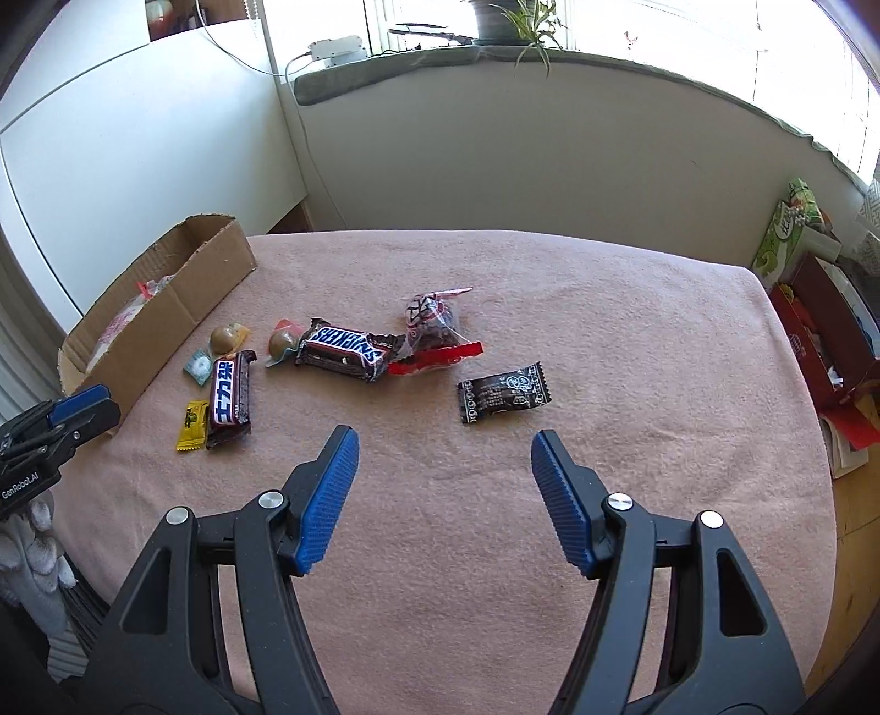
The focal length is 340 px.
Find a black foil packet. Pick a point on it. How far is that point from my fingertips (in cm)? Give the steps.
Where the fingertips would meet: at (444, 440), depth ≈ 12.9 cm
Black foil packet: at (481, 398), depth ≈ 19.1 cm
Forward = object depth − fingertip depth = 19.1 − 12.9 = 6.2 cm
Right of the fingertips ≈ 2.2 cm
Down from the fingertips ≈ -0.7 cm
Total distance = √(forward² + right² + down²) = √(6.2² + 2.2² + (-0.7)²) = 6.6 cm
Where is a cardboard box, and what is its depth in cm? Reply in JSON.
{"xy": [206, 252], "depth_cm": 25.9}
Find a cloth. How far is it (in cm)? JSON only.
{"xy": [444, 599], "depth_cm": 12.4}
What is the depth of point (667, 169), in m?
0.51
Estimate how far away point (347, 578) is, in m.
0.14
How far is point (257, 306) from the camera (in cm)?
28.5
